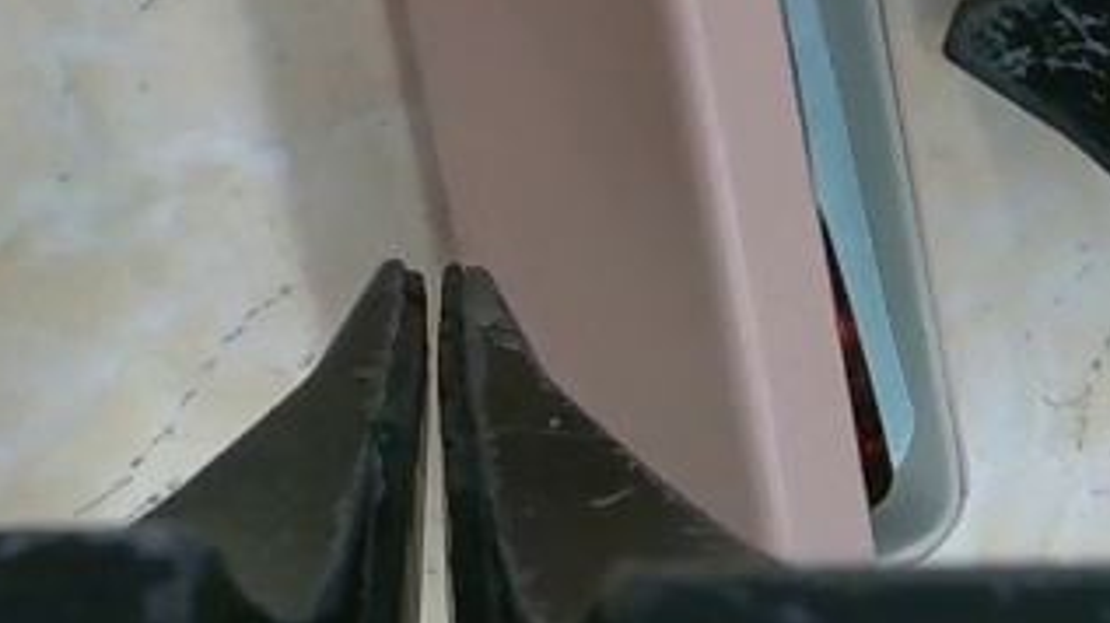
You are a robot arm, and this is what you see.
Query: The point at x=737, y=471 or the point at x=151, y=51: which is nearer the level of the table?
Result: the point at x=151, y=51
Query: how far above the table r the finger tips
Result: 7.7 cm
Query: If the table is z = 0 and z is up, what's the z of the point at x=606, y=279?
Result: 6.3 cm
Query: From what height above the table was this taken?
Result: 22.0 cm
